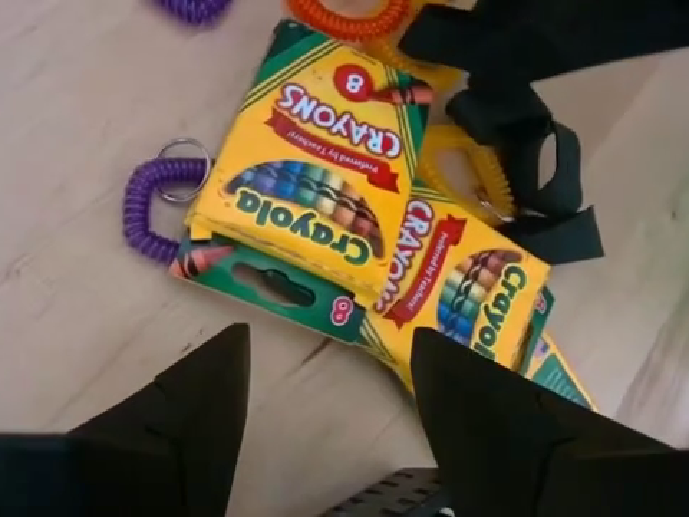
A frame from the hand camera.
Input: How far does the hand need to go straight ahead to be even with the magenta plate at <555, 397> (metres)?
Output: This image doesn't seem to have a magenta plate in it.
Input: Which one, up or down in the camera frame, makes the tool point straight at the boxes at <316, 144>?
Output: In the wrist camera image, pointing straight at the boxes at <316, 144> requires the gripper to move up.
